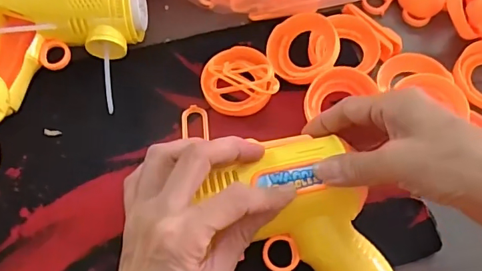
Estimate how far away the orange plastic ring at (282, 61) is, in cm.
38.2
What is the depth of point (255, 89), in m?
0.368
